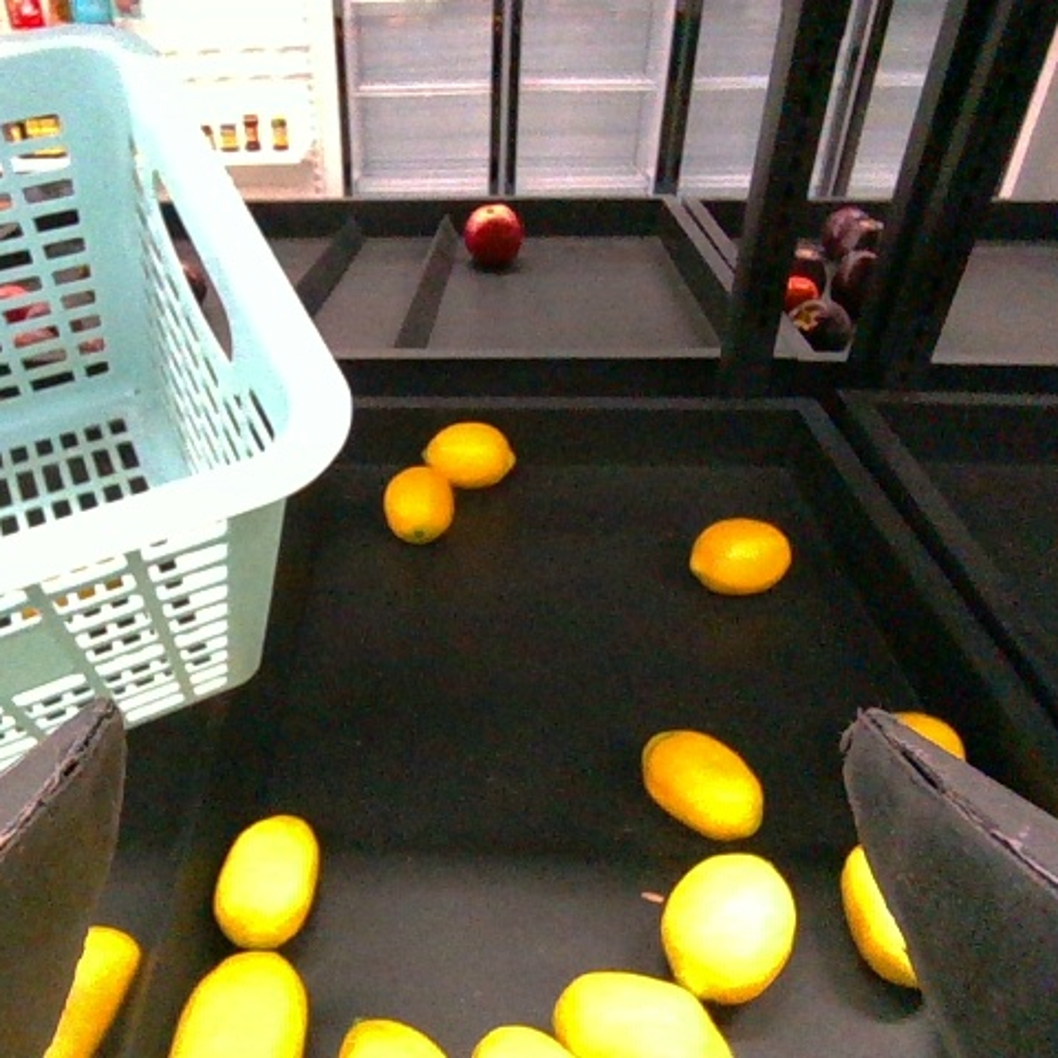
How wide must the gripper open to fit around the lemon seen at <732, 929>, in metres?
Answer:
Looks like 0.073 metres.
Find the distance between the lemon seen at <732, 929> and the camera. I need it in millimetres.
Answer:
Roughly 466 millimetres.
